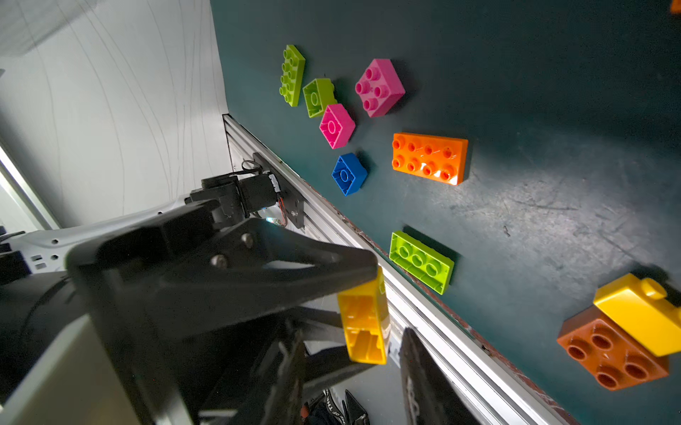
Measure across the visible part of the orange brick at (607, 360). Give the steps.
Real size ≈ 3.1 cm
Opposite edges: (595, 378), (626, 333)
Size in pixels = √((626 − 595)² + (378 − 333)²) = 55 px
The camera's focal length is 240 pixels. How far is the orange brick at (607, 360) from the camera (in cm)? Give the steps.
Depth = focal length × real size / size in pixels = 240 × 3.1 / 55 = 13.5 cm
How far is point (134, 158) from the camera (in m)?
0.572
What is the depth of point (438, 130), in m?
0.192
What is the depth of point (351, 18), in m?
0.229
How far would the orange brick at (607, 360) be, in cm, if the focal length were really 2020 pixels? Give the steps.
Depth = focal length × real size / size in pixels = 2020 × 3.1 / 55 = 113.9 cm
